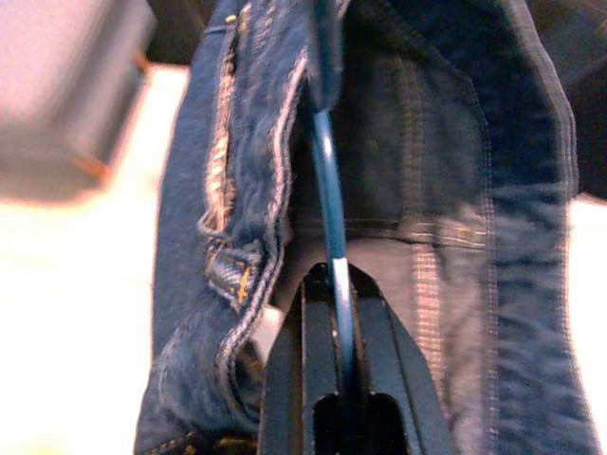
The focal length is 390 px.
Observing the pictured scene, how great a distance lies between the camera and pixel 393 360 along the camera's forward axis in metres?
0.07

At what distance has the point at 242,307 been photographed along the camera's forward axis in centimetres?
9.6

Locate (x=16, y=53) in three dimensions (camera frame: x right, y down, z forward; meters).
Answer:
(-0.499, -0.294, 0.663)

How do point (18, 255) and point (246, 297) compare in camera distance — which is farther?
point (18, 255)

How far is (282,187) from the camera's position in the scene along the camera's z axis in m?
0.10

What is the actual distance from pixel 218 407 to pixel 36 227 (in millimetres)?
1000

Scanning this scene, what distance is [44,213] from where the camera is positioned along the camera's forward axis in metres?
0.90

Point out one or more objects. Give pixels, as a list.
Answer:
- blue hanger [330, 203]

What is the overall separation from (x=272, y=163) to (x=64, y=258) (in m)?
0.94

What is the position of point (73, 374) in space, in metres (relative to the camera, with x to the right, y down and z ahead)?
(-0.465, 0.306, 0.769)

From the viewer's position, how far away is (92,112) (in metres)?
0.82

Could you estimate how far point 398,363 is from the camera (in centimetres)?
7.1

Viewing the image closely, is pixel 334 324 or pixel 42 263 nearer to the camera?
pixel 334 324

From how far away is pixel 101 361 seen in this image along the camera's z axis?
30.52 inches

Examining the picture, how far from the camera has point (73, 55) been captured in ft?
2.40

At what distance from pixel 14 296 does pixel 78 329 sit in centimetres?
17.3

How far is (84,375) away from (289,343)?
0.87 metres

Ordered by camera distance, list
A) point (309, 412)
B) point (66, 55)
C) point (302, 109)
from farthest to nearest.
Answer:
point (66, 55), point (302, 109), point (309, 412)
